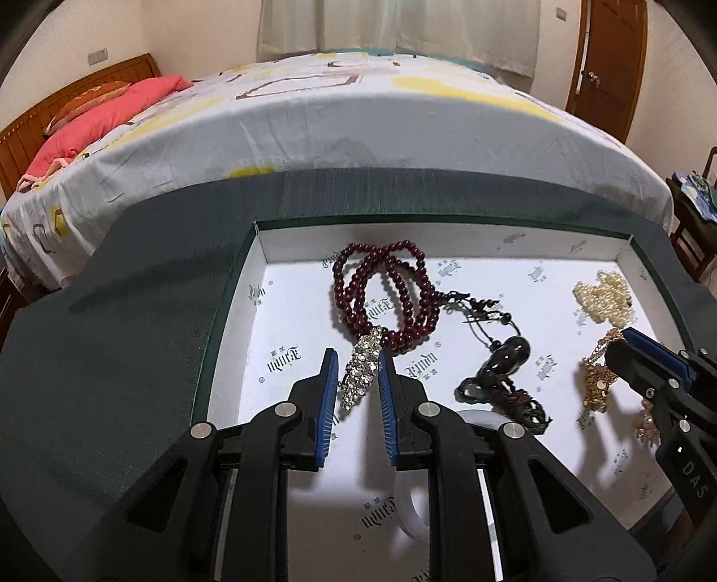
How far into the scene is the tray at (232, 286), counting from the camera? Estimated at 13.4 cm.
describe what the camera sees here Black gripper jaws are over a white-lined box holding a sparkly silver piece, dark red beads and other jewellery, with a bed and a door behind.
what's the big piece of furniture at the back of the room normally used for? It's a bed, used for sleeping or resting.
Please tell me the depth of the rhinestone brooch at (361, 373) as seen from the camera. About 12.4 cm.
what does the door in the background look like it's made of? Brown wood
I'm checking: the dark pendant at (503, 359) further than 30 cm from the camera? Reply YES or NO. NO.
